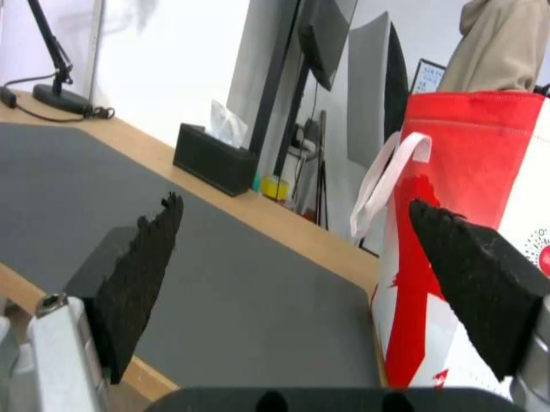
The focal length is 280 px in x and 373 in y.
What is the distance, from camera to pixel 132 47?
3.228 ft

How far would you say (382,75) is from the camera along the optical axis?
62.61 inches

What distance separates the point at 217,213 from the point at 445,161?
0.461m

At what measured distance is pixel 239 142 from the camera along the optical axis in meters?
0.801

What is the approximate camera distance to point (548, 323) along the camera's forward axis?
0.228 feet

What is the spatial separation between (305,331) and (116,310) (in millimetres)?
357

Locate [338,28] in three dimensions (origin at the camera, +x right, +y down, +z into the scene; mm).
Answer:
(281, -595, 1223)

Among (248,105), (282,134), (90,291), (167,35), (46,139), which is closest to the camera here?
(90,291)

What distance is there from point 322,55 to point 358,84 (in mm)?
898

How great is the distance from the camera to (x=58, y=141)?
615 mm

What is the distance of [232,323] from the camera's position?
1.205ft

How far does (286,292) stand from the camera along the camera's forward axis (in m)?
0.471

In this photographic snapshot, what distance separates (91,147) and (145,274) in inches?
27.38

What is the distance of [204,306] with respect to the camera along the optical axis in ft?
1.222

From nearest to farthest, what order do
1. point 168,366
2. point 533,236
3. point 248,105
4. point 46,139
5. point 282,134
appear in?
point 533,236
point 168,366
point 46,139
point 248,105
point 282,134

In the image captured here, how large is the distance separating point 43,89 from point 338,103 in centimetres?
258.8

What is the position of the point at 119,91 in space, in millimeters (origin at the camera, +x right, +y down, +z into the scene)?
(-576, -320, 1017)

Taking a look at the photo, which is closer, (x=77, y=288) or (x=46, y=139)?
(x=77, y=288)

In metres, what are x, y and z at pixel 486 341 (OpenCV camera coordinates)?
(0.068, 0.032, 0.088)

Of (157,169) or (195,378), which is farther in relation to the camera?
(157,169)

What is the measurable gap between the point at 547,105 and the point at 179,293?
41.1 centimetres

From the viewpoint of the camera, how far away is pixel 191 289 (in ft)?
1.279
